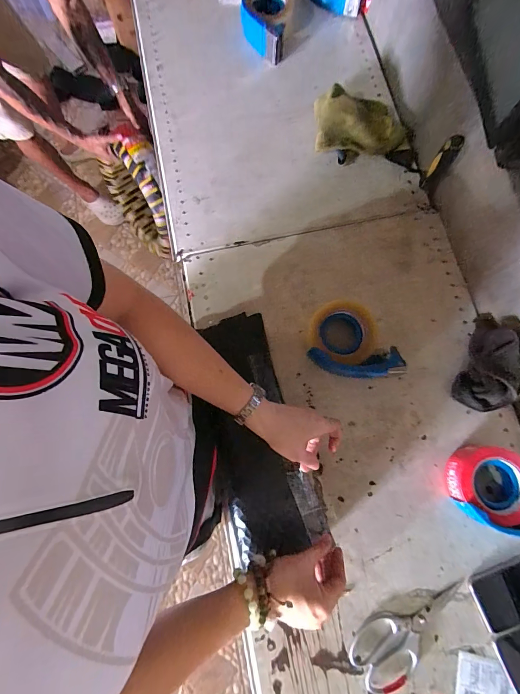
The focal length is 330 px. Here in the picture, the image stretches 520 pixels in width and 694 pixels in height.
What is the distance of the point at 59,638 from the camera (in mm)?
153

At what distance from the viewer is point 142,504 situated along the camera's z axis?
20.7cm

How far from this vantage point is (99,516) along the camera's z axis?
0.569 feet

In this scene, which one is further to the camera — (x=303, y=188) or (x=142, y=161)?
(x=142, y=161)

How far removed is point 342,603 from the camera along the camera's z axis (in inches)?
20.33

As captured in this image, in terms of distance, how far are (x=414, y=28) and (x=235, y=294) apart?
25.43 inches

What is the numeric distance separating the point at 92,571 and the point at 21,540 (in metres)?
0.046

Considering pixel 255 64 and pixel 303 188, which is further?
pixel 255 64

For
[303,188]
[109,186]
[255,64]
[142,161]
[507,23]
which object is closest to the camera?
[507,23]

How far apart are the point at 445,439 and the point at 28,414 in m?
0.610

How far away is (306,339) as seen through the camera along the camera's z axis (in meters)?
0.610

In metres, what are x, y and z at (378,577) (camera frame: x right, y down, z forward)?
(0.188, 0.365, 0.519)

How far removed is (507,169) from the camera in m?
0.495

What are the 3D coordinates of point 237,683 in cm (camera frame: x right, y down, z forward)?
(-7.8, 118.5, 115.2)

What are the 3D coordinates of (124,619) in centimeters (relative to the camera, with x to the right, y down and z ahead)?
(-7.7, 15.5, 18.6)

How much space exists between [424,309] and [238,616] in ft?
1.850

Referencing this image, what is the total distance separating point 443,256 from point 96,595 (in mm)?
730

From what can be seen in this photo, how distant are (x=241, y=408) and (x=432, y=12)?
0.811m

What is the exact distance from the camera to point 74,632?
0.160 metres

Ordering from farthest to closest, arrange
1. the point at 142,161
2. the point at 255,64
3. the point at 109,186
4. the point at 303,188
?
the point at 109,186 > the point at 142,161 > the point at 255,64 > the point at 303,188

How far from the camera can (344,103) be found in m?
0.657

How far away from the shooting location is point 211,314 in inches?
24.49

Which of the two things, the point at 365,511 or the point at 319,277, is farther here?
the point at 319,277
